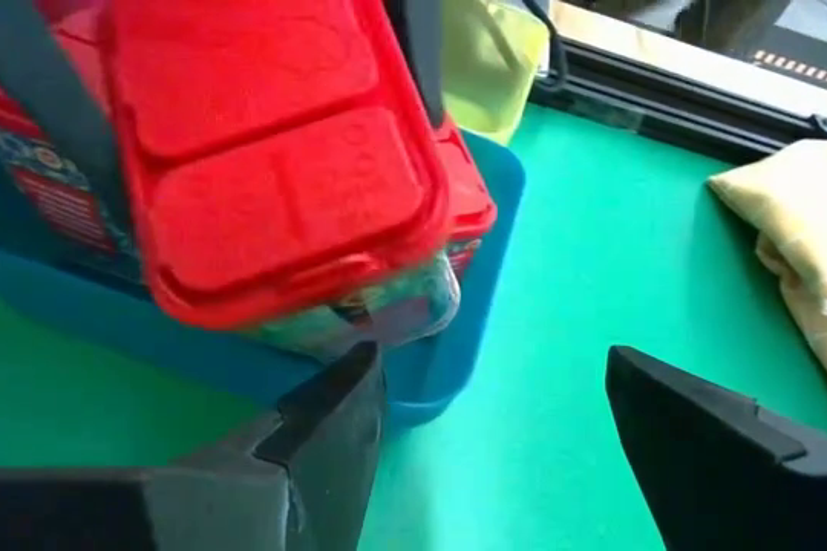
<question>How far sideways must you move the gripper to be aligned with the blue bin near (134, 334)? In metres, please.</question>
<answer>0.120 m left</answer>
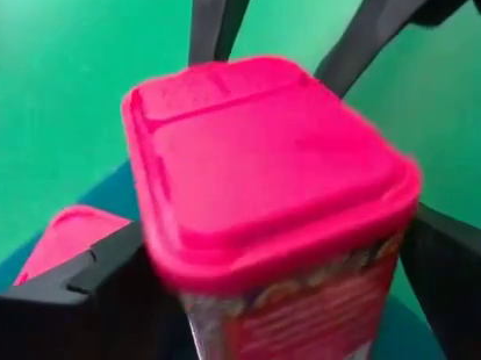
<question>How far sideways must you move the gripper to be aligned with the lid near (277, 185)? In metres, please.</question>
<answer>0.006 m left</answer>
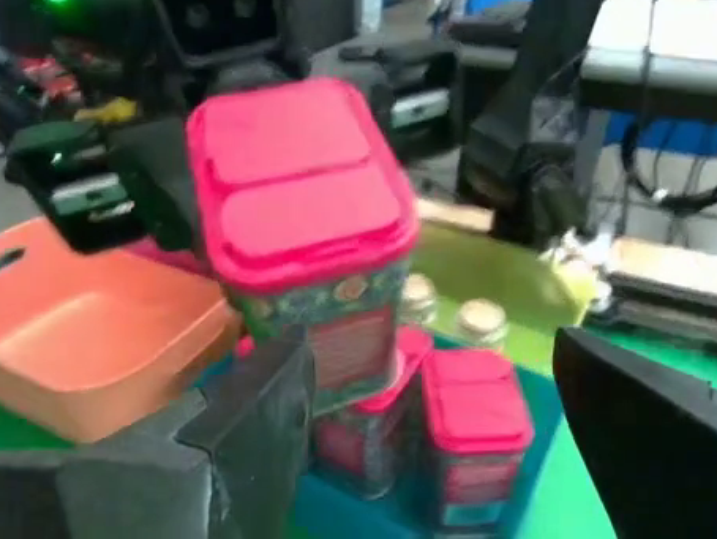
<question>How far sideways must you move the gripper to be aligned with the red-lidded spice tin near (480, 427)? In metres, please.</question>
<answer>0.033 m right</answer>
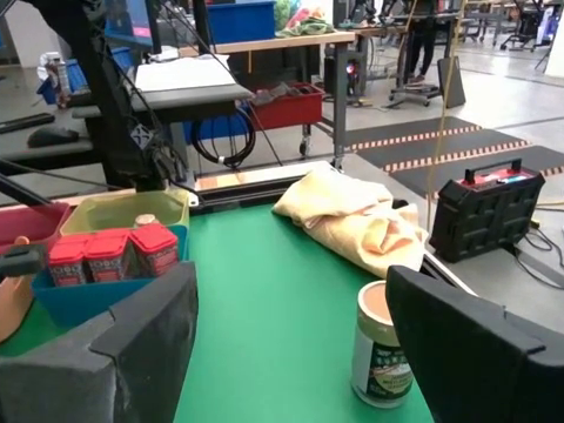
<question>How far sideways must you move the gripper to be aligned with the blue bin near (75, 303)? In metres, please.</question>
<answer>0.239 m left</answer>
